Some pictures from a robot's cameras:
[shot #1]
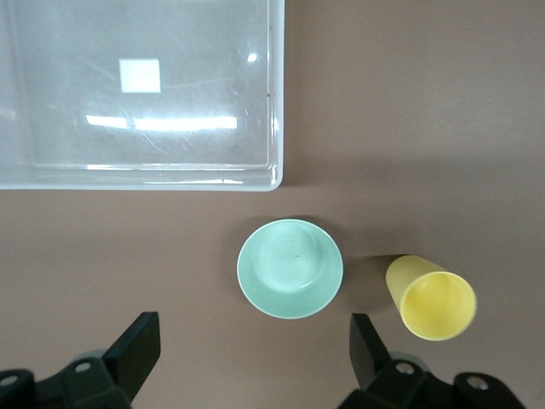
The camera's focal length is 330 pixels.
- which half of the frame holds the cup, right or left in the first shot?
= right
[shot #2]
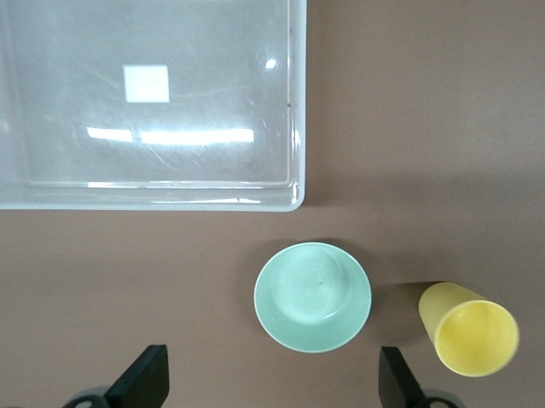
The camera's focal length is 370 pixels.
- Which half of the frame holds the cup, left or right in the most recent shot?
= right
